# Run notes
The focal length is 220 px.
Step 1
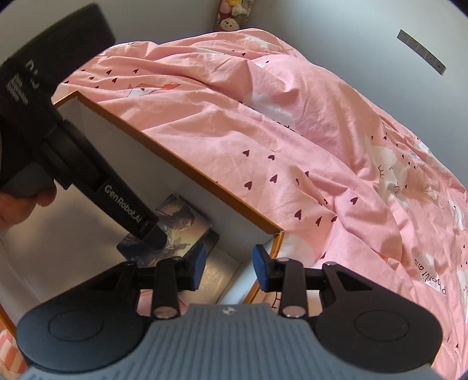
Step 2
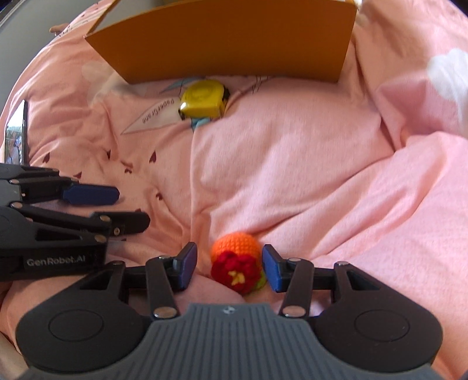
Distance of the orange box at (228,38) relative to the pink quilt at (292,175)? 15.3 centimeters
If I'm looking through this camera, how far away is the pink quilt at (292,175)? 17.8 centimeters
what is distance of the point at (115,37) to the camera 17.8 centimeters
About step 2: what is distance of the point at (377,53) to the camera 17.5 centimeters
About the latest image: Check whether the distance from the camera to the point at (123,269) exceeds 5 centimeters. Yep
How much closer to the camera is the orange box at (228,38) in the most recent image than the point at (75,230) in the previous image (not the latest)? 5.3 centimeters
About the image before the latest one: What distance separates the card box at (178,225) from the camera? 21.7 centimeters
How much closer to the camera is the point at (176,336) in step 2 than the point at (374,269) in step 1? 16.8 centimeters
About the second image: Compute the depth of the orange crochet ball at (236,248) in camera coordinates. 13.6 centimeters
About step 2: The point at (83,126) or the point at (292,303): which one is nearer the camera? The point at (292,303)
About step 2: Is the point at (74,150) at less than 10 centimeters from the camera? Nope
